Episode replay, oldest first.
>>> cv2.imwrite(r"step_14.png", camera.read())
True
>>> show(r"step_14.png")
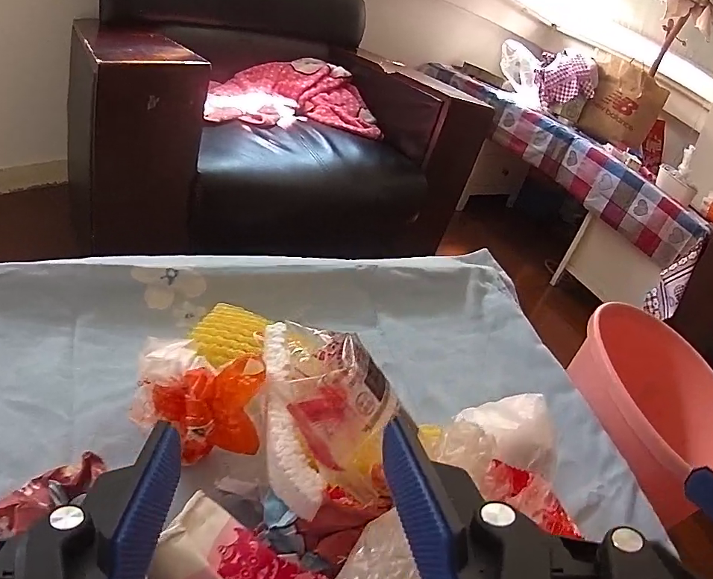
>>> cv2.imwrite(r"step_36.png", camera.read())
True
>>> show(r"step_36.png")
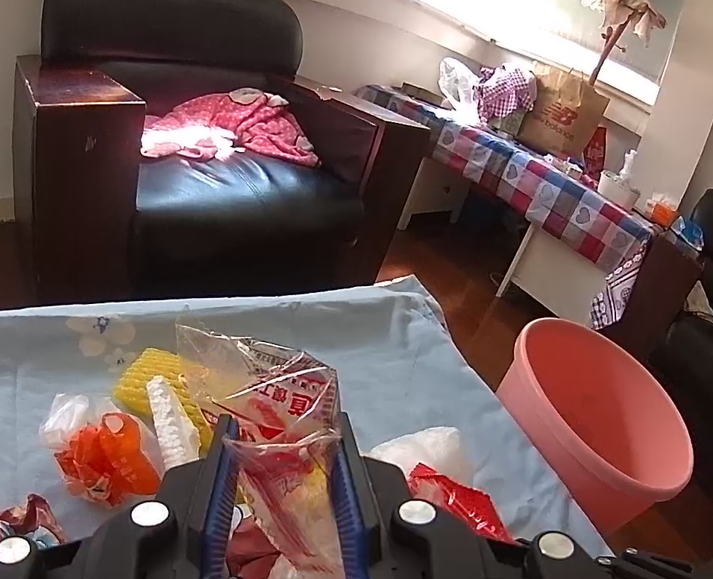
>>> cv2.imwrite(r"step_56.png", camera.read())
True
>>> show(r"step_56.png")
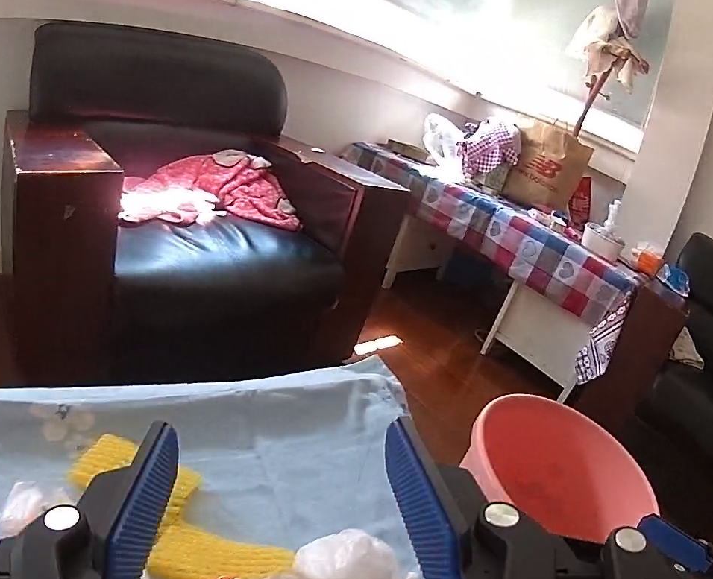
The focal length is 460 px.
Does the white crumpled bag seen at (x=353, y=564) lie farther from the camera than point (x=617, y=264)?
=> nope
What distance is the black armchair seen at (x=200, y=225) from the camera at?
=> approximately 100.3 centimetres
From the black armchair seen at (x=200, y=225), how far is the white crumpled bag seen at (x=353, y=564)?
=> approximately 91.5 centimetres
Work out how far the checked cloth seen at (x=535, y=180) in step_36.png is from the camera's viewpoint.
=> approximately 145.7 centimetres
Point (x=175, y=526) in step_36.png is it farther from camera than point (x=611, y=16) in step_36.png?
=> nope
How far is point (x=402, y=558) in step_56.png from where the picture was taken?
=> approximately 28.2 centimetres
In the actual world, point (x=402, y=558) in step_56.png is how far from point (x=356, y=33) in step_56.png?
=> approximately 176.6 centimetres
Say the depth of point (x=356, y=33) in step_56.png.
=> approximately 159.6 centimetres
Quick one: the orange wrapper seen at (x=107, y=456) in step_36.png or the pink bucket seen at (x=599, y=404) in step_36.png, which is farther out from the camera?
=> the pink bucket
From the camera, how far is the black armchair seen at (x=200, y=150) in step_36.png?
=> approximately 96.6 centimetres
